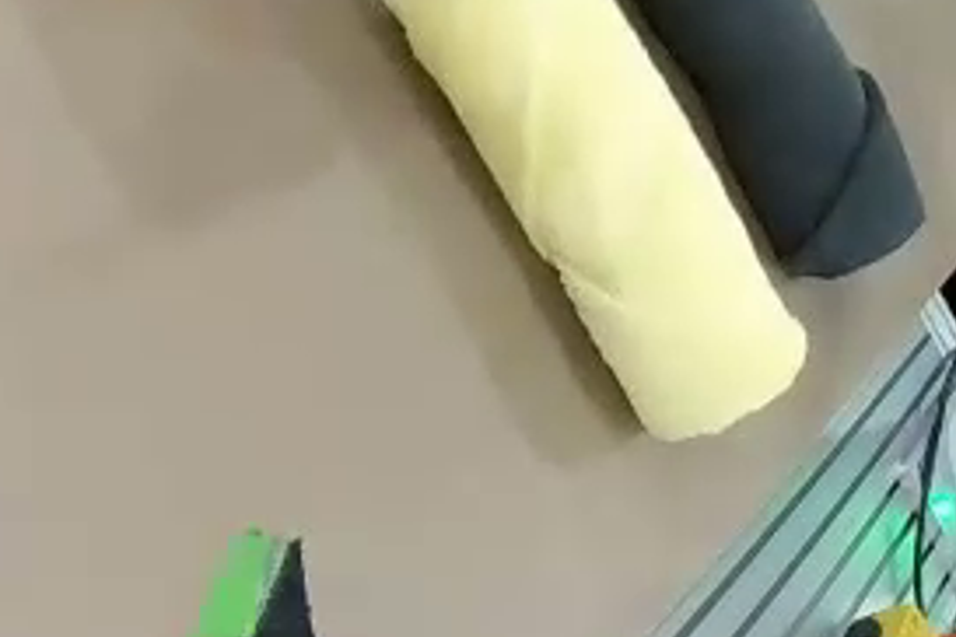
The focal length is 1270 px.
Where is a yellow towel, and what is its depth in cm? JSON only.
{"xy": [590, 148], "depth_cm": 48.4}
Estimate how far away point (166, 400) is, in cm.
36.7
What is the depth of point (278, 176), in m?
0.44
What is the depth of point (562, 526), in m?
0.47
